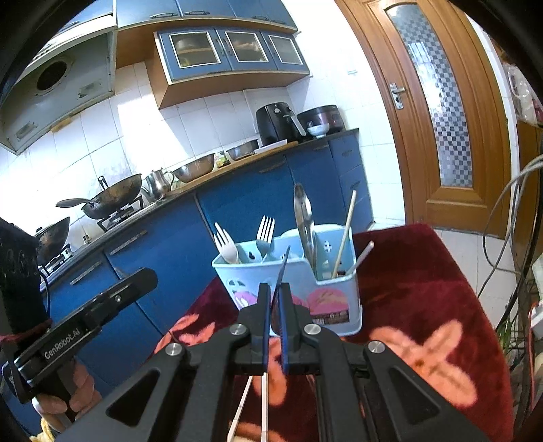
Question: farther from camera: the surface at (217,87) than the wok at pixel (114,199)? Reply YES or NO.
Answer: YES

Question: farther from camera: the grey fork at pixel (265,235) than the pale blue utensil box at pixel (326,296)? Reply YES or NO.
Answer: YES

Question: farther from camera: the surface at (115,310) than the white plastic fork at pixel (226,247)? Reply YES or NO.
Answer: NO

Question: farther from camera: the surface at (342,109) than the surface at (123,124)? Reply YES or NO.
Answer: YES

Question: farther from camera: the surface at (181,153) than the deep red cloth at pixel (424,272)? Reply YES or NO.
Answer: YES

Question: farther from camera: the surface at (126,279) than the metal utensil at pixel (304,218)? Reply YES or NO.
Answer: NO

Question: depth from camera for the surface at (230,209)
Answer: 80.0 cm

